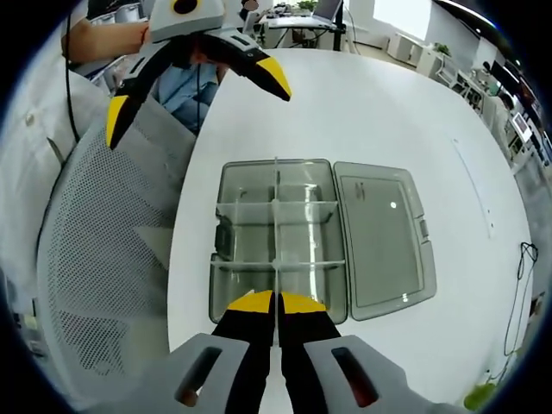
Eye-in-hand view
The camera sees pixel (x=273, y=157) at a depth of 24.6 centimeters.
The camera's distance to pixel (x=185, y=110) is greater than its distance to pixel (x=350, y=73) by 35.9 centimeters.
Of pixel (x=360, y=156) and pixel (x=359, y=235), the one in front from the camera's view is pixel (x=359, y=235).
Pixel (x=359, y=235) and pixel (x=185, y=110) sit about 93.6 centimeters from each other.
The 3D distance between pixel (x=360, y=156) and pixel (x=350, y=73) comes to 33.8 centimeters.
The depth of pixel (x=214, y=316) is 12.6 centimeters.
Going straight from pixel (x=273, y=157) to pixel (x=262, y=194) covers 6.2 centimeters.
